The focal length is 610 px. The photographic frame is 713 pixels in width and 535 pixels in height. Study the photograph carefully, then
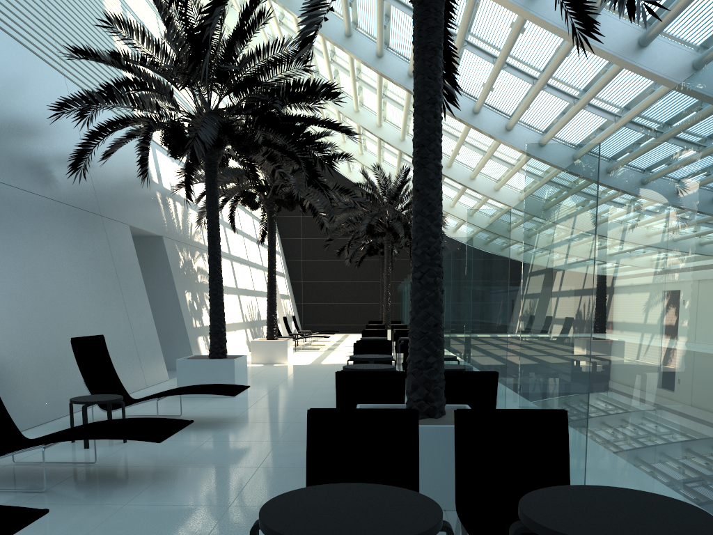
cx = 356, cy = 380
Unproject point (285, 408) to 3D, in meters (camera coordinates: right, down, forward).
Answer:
(-1.07, 0.42, 9.19)

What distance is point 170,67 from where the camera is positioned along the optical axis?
829cm

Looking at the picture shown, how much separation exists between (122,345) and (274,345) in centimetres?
574

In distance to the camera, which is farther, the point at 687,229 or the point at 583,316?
the point at 583,316

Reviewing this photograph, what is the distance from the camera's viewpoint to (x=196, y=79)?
30.3ft

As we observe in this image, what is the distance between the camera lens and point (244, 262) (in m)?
23.3

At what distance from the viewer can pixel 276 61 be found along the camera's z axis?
9316 millimetres

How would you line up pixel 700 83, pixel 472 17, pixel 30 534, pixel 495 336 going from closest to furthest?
1. pixel 700 83
2. pixel 30 534
3. pixel 495 336
4. pixel 472 17

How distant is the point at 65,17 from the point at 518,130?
1063cm

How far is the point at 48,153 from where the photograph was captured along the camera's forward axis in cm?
974

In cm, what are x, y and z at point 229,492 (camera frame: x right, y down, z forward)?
(-105, 92, 503)

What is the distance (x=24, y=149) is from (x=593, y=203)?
844 cm

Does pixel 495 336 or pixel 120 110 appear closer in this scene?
pixel 495 336

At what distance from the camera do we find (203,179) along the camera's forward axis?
49.8ft

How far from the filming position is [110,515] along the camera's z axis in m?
4.48

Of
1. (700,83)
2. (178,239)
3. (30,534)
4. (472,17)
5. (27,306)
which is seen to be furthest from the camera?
(178,239)

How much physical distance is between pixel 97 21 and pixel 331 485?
1455 centimetres

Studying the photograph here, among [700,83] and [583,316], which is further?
[583,316]

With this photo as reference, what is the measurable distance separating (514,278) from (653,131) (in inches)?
137

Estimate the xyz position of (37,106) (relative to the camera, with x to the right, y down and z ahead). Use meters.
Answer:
(-5.10, -4.37, 9.71)

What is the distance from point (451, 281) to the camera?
9.94 meters

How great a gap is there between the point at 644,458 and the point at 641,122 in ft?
6.40

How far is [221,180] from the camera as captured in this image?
14.5m
